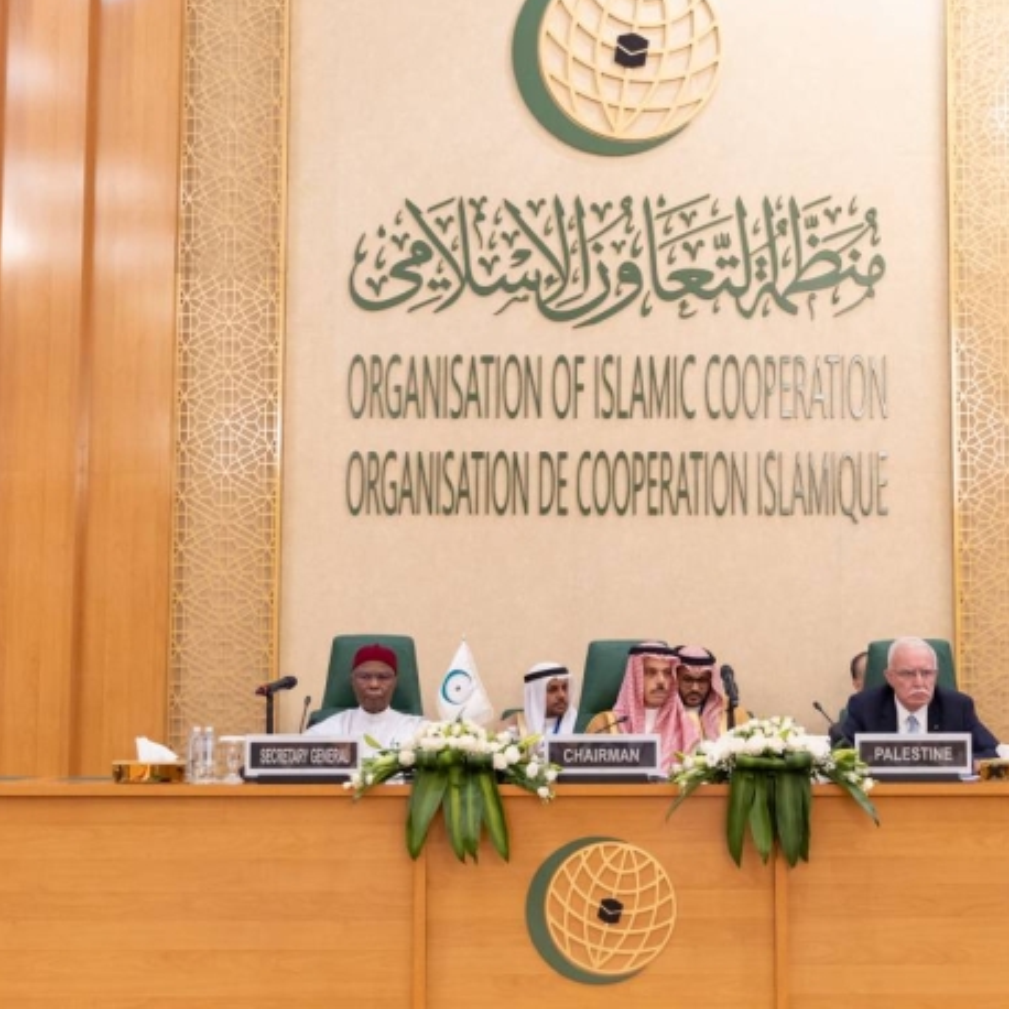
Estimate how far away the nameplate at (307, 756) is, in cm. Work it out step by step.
Opposite edges: (243, 758), (358, 758)
Actual size across the view ≈ 26.8 cm
Apparent size = 358 − 243 = 115 px
Focal length ≈ 1660 px
Distance = focal length × actual size ÷ apparent size = 1660 × 26.8 ÷ 115 = 386.9 cm
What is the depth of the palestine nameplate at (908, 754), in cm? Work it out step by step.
Opposite edges: (858, 756), (972, 756)
Actual size across the view ≈ 26.7 cm
Apparent size = 972 − 858 = 114 px
Distance = focal length × actual size ÷ apparent size = 1660 × 26.7 ÷ 114 = 388.8 cm
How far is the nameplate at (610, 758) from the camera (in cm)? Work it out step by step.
Opposite edges: (548, 758), (659, 758)
Actual size across the view ≈ 25.7 cm
Apparent size = 659 − 548 = 111 px
Distance = focal length × actual size ÷ apparent size = 1660 × 25.7 ÷ 111 = 384.3 cm
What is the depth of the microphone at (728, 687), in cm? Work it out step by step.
Opposite edges: (723, 664), (735, 708)
Actual size across the view ≈ 14.3 cm
Apparent size = √((735 − 723)² + (708 − 664)²) = 46 px
Distance = focal length × actual size ÷ apparent size = 1660 × 14.3 ÷ 46 = 516.0 cm
